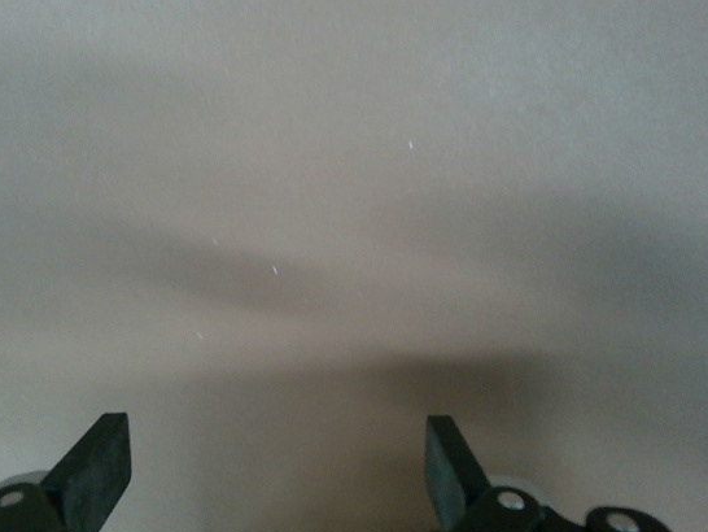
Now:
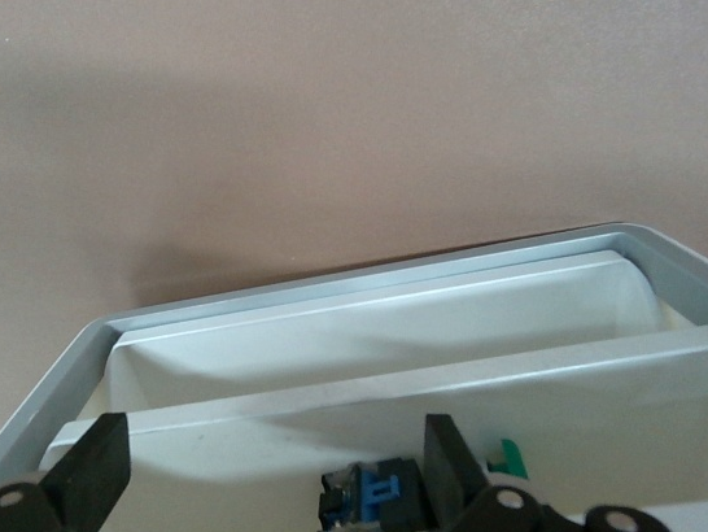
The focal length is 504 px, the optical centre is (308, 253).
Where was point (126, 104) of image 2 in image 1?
[263, 444]
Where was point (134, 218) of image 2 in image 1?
[250, 515]
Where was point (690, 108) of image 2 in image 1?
[674, 488]
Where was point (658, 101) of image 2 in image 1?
[652, 481]
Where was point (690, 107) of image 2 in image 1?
[674, 487]
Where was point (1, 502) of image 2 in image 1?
on the gripper
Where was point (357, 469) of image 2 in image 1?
out of view
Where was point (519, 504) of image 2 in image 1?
on the gripper
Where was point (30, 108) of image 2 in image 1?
[185, 437]
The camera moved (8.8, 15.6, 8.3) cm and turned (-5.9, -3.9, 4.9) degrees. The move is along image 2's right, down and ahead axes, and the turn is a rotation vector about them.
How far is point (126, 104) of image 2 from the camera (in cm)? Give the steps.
In image 1: (263, 444)
Lens distortion: small
With the camera's turn undone = (263, 444) rotated by (5.9, 3.9, -4.9) degrees = (312, 388)
Disparity in y = 388 − 104 = 284 px
Pixels from centre = 388 − 253 = 135 px
Depth = (focal length × move down − pixels from centre × move ahead) ÷ disparity = (504 × 15.6 − 135 × 8.3) ÷ 284 = (7862.4 − 1120.5) ÷ 284 = 6741.9 ÷ 284 = 23.7 cm
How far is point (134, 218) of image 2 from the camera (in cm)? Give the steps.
In image 1: (250, 515)
Lens distortion: small
With the camera's turn undone = (250, 515) rotated by (5.9, 3.9, -4.9) degrees = (306, 454)
Disparity in y = 454 − 218 = 236 px
Pixels from centre = 454 − 253 = 201 px
Depth = (focal length × move down − pixels from centre × move ahead) ÷ disparity = (504 × 15.6 − 201 × 8.3) ÷ 236 = (7862.4 − 1668.3) ÷ 236 = 6194.1 ÷ 236 = 26.2 cm
